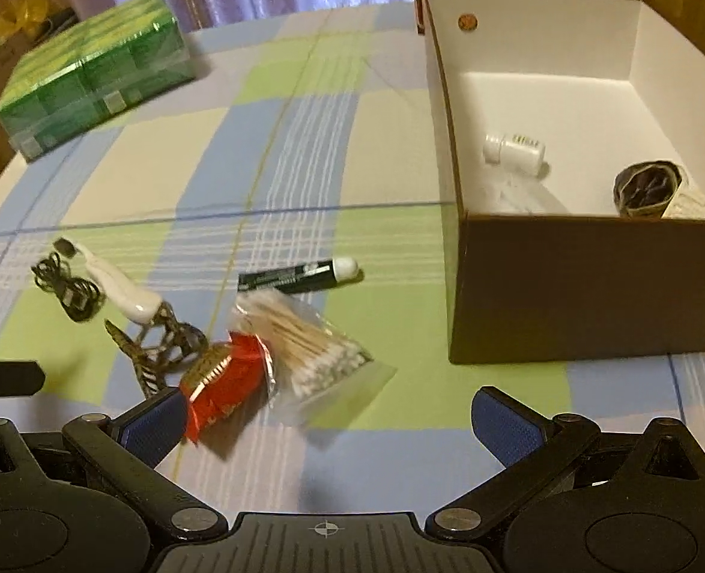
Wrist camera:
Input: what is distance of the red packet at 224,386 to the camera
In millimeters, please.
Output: 228 mm.
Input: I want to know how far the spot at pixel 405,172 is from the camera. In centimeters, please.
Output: 35.4 cm.
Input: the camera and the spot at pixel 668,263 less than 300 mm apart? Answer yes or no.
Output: Yes.
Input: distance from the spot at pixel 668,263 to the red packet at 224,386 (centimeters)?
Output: 22.6 cm.
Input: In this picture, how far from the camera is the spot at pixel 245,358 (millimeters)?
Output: 233 mm.
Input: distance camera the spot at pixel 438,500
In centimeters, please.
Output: 20.6 cm.
